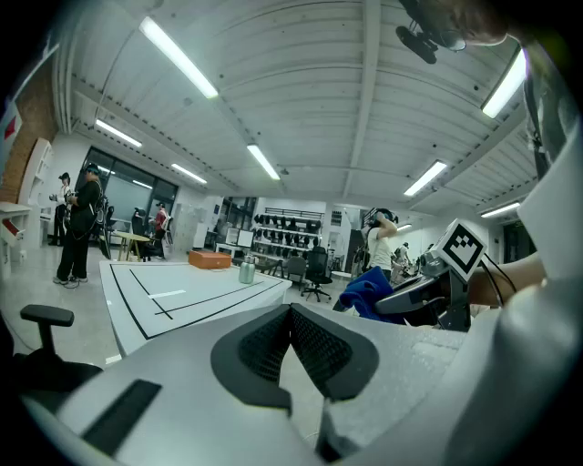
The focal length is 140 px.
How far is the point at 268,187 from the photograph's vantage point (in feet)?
14.491

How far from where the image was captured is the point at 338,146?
7.230 ft

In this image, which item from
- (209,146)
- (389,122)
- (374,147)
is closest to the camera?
(389,122)

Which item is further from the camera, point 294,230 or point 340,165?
point 294,230

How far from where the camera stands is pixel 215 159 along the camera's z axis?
314.8 centimetres

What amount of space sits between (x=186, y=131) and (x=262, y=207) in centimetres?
316.7

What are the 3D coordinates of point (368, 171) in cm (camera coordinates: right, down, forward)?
(170.3, -138.8, 262.0)

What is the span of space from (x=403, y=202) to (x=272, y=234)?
4174mm

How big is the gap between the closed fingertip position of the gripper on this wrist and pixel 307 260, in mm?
3469

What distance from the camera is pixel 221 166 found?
3.468 m

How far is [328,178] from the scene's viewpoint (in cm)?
337.2

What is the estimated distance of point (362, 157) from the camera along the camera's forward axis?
7.533ft

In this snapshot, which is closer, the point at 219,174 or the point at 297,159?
the point at 297,159

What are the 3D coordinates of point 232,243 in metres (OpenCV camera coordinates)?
(-1.519, 0.226, 3.472)

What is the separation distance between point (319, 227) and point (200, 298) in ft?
11.512

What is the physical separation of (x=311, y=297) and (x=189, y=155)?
4780 millimetres

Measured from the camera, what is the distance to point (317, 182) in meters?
3.670

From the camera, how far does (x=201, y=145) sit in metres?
2.543

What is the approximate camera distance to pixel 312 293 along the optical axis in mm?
3229

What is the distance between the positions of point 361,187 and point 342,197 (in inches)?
29.76

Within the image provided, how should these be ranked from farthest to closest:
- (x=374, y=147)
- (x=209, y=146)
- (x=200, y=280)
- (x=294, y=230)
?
(x=294, y=230) → (x=209, y=146) → (x=374, y=147) → (x=200, y=280)

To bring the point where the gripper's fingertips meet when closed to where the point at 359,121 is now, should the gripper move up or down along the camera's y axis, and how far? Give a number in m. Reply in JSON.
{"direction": "up", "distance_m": 1.583}

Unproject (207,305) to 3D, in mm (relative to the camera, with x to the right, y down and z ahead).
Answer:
(-252, 215, 355)

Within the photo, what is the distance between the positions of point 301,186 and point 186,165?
358.5 centimetres

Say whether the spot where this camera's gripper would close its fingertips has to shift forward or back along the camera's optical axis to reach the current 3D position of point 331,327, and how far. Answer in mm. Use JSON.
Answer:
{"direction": "back", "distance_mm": 41}

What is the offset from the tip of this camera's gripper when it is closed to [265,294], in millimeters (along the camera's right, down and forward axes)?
(-116, 207, 458)

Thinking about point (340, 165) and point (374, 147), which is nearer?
point (374, 147)
